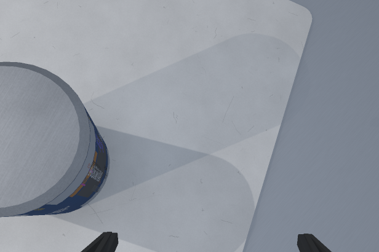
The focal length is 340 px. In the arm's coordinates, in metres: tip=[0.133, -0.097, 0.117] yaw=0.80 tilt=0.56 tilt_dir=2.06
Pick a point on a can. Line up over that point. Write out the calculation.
Can: at (21, 143)
Where the gripper would land: (176, 224)
Gap right in the picture ≈ -0.081 m
Gap up in the picture ≈ 0.041 m
Picture right, in the arm's axes = (cos(yaw), sin(yaw)) = (cos(0.80), sin(0.80)) = (0.697, 0.717)
Picture up, in the arm's axes = (-sin(yaw), cos(yaw)) = (-0.717, 0.697)
Move = gap right · picture right + gap up · picture up = -0.081 · (0.697, 0.717) + 0.041 · (-0.717, 0.697) = (-0.086, -0.029) m
New position = tip + move = (0.133, -0.097) + (-0.086, -0.029) = (0.047, -0.126) m
Length of the move = √((-0.086)² + (-0.029)²) = 0.091 m
Already lined up (within 0.02 m)? 0.091 ≥ 0.02, so no
